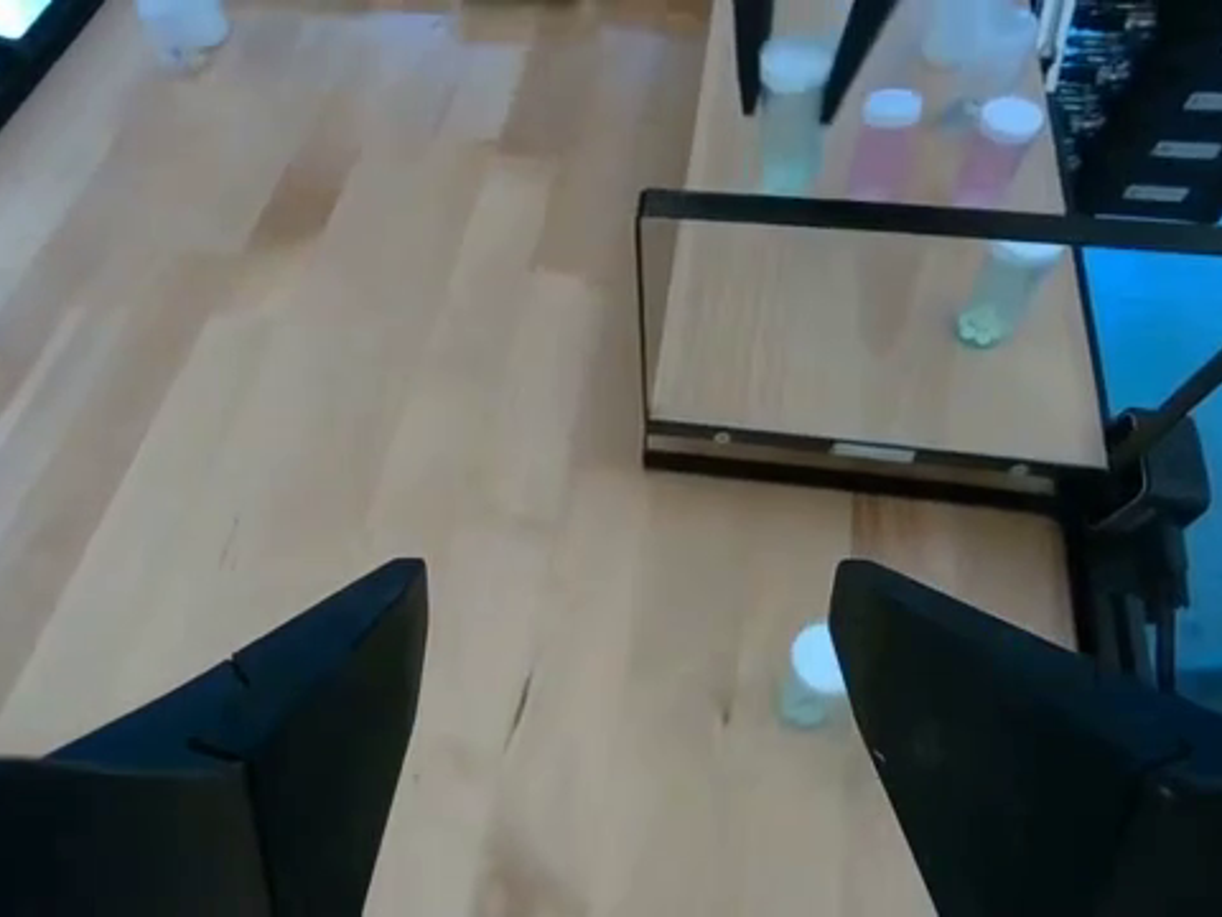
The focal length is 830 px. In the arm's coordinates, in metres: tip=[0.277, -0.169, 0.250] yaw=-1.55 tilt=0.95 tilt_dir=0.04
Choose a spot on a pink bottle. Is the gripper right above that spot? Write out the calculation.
Pink bottle: pixel (887, 143)
Going straight down, the gripper lands at: (595, 887)
Offset right in the picture ≈ 0.147 m
Offset up in the picture ≈ 0.306 m
Picture right, in the arm's axes = (cos(yaw), sin(yaw)) = (cos(-1.55), sin(-1.55)) = (0.021, -1.000)
Picture up, in the arm's axes = (-sin(yaw), cos(yaw)) = (1.000, 0.021)
Move = offset right · picture right + offset up · picture up = 0.147 · (0.021, -1.000) + 0.306 · (1.000, 0.021) = (0.309, -0.141) m
Target = tip + move = (0.277, -0.169) + (0.309, -0.141) = (0.586, -0.310) m
Distance to move = √(0.309² + (-0.141)²) = 0.340 m
Lined up (within 0.02 m)? 0.340 ≥ 0.02, so no
